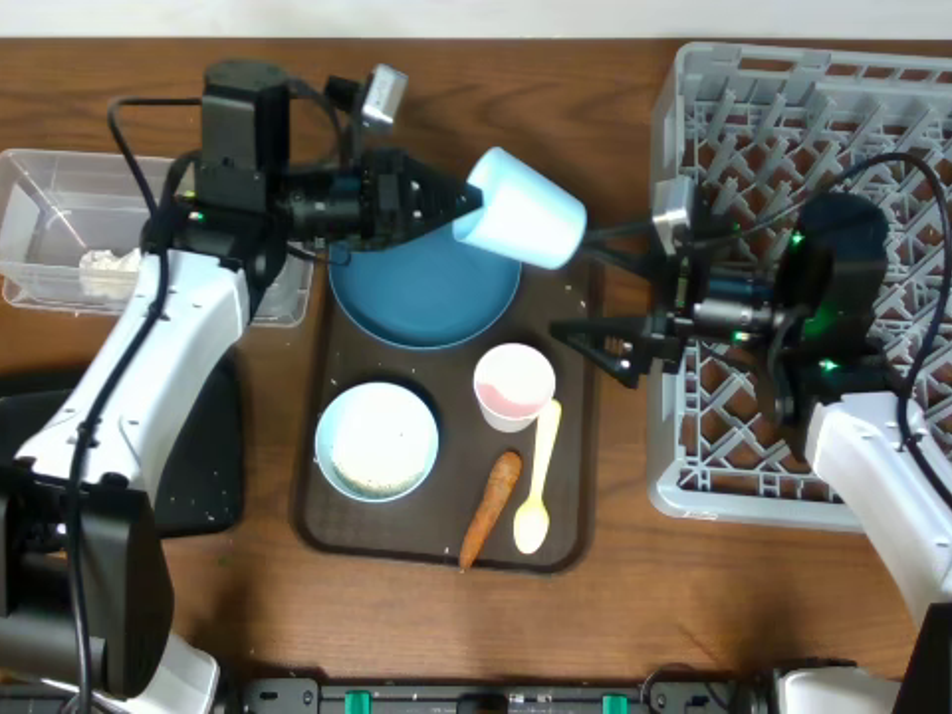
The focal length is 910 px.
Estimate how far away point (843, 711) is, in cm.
58.7
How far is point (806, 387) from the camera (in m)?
0.60
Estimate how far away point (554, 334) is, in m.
0.68
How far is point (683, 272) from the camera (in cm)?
66.8
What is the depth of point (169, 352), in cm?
51.1
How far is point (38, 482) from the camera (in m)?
0.45
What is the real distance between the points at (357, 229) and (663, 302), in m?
0.23
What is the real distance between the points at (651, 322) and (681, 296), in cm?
3.5
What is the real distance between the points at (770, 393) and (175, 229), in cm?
41.4
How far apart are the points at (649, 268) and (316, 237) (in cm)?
27.6
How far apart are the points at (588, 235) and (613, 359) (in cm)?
11.3
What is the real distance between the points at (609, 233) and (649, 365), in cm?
12.8
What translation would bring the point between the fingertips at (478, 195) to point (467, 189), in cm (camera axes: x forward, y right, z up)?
-1.0, -1.0, 0.3
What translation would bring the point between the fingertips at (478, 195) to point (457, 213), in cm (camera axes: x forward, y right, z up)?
-1.3, -1.8, -1.6
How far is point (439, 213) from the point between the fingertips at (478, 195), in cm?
4.2
